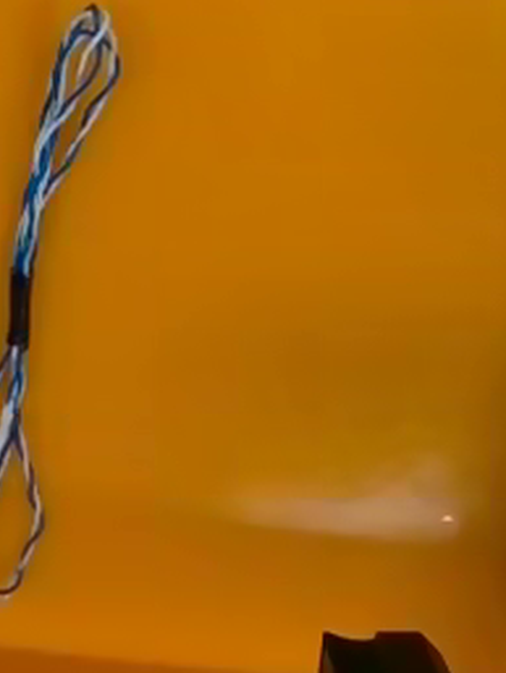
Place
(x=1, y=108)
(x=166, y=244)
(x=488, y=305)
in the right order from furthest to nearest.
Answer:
(x=488, y=305)
(x=166, y=244)
(x=1, y=108)

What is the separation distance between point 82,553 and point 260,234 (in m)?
0.092

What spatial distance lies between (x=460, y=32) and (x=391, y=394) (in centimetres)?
8.7

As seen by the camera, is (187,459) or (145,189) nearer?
(145,189)

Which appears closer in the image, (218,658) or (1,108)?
(1,108)

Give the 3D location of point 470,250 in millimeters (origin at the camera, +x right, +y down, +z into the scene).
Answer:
(49, -21, 246)

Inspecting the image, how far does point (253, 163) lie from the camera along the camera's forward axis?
22.4 cm

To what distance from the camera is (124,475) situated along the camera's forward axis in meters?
0.253

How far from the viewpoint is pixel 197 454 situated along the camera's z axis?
25.5cm

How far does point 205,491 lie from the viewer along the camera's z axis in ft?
0.855

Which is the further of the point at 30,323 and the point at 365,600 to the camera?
the point at 365,600

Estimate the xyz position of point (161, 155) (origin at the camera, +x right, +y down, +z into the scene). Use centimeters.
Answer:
(-1.9, -3.8, 21.8)

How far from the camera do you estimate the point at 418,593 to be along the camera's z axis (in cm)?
29.1

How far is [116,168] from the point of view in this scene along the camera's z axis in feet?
0.711

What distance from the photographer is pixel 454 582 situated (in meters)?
0.292

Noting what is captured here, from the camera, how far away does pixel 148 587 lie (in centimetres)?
27.1

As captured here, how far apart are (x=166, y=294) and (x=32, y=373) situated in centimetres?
3.5

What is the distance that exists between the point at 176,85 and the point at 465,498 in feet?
0.434

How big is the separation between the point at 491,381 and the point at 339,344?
4.0 cm

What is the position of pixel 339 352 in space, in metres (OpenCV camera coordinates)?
(0.019, 0.003, 0.251)

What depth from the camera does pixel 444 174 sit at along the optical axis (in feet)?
0.773

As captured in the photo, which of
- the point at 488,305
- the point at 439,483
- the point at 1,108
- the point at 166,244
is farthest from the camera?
the point at 439,483

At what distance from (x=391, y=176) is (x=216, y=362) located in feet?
0.190
